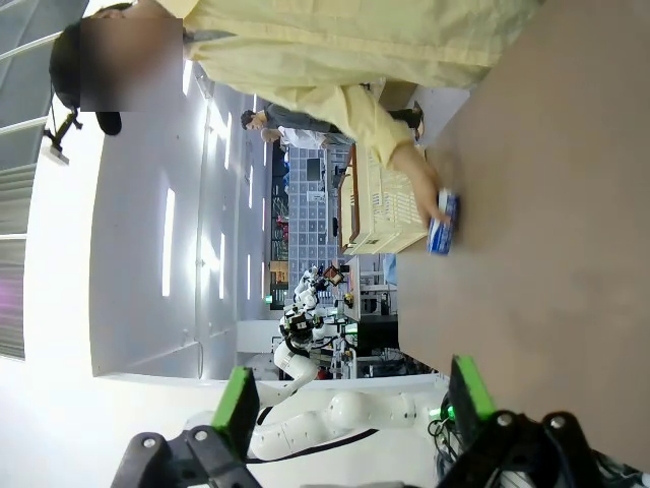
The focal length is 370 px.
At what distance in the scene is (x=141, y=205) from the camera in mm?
2381

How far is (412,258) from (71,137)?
7.140 ft

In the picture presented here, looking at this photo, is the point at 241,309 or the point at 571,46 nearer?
the point at 571,46

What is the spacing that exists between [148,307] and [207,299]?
1021mm

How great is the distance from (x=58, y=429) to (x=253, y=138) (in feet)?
13.906

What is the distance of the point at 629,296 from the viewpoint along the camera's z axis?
291 mm

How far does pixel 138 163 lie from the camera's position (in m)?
2.318

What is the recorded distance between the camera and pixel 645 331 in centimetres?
26.3

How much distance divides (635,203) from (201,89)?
3.723m

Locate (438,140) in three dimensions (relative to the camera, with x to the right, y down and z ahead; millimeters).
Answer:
(259, -267, 831)

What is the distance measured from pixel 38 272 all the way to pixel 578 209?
8.162ft

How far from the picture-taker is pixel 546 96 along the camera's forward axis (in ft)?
1.343

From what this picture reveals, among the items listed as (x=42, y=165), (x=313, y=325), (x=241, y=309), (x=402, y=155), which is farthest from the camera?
(x=241, y=309)

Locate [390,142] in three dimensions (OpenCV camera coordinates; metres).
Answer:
(0.123, -0.224, 0.726)

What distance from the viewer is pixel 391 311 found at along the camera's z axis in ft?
11.519

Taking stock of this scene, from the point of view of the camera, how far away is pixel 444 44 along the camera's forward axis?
1.724ft

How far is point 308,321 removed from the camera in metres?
1.298

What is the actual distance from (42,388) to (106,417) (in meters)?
0.514

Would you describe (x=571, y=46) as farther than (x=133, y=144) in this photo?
No

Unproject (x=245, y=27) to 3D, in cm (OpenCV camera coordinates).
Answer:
(-13.6, -36.0, 50.6)

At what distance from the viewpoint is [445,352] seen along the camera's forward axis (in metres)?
0.808

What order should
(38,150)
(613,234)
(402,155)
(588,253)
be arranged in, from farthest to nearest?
(38,150), (402,155), (588,253), (613,234)

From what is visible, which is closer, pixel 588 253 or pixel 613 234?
pixel 613 234
